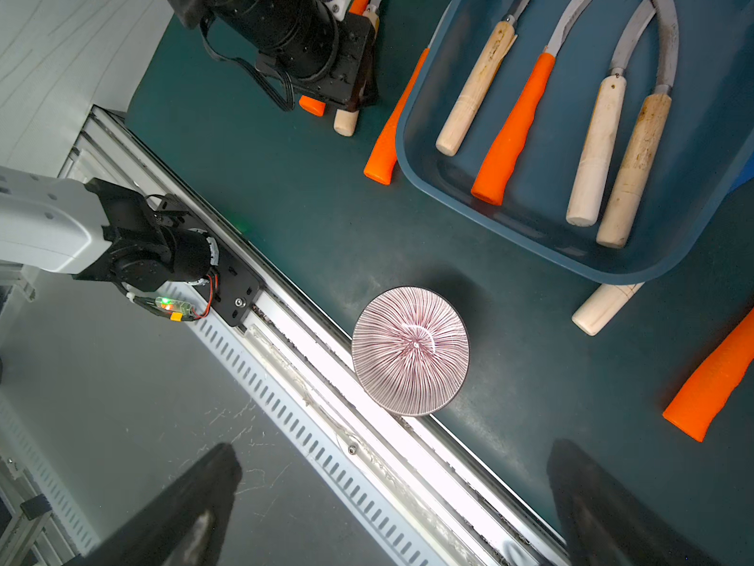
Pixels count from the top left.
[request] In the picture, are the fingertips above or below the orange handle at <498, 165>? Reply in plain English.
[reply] The fingertips appear below the orange handle at <498, 165> in the picture.
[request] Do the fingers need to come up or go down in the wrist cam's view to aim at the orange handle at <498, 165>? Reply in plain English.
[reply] Nudge it up.
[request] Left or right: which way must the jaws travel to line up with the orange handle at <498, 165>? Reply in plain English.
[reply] Easy: right.
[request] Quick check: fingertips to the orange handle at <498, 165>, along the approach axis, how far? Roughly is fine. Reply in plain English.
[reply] I'd say 26 centimeters.
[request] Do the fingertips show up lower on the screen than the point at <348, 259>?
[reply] Yes.
